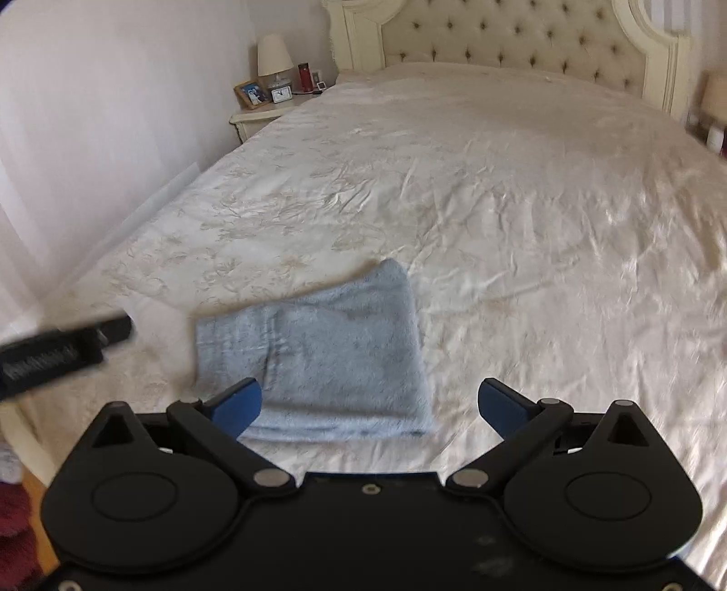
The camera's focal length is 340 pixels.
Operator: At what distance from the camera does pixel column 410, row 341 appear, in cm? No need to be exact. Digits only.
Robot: 42
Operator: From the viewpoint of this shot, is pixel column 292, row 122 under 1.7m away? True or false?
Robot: true
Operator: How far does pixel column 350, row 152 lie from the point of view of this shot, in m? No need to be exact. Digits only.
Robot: 0.81
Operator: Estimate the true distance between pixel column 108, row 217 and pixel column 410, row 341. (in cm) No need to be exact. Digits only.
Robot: 147
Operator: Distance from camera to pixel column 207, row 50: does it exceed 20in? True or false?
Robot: true
